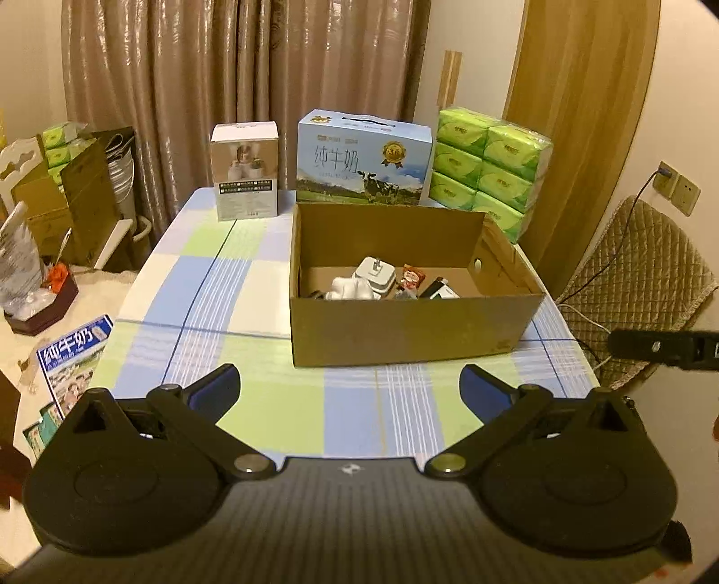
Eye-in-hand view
nearest pick (pixel (409, 386), pixel (373, 105)) - pixel (409, 386)
estimated depth of pixel (410, 381) - 441 millimeters
camera proximity pixel (135, 166) vs pixel (581, 431) - pixel (581, 431)
pixel (409, 386) ↔ pixel (135, 166) distance - 1640 millimeters
depth reading for pixel (130, 57) - 1020 millimeters
pixel (524, 153) z distance from camera - 595 millimeters
real distance pixel (581, 431) to pixel (410, 381) - 392 millimeters
Euclidean pixel (524, 153)–pixel (130, 57) - 1647 millimeters
